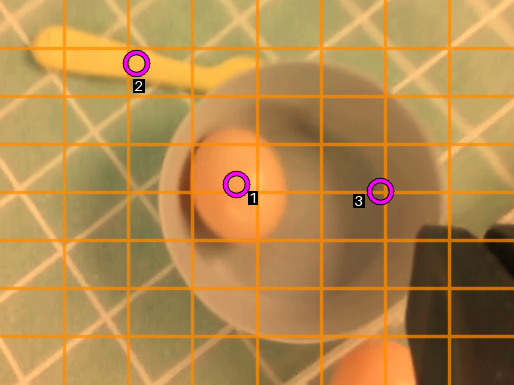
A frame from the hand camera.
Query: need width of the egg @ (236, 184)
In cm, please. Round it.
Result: 5 cm.
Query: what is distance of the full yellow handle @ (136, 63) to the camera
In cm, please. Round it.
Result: 40 cm.
